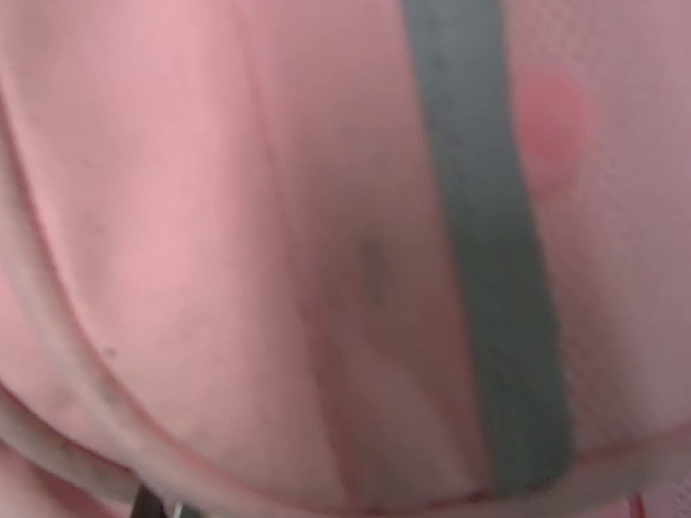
the point at (180, 496) depth estimate (cm) ... 7.9
the point at (212, 16) depth estimate (cm) ... 5.8
the point at (155, 27) depth estimate (cm) ... 5.6
the point at (421, 32) depth estimate (cm) ... 6.5
the point at (190, 463) depth estimate (cm) ... 8.1
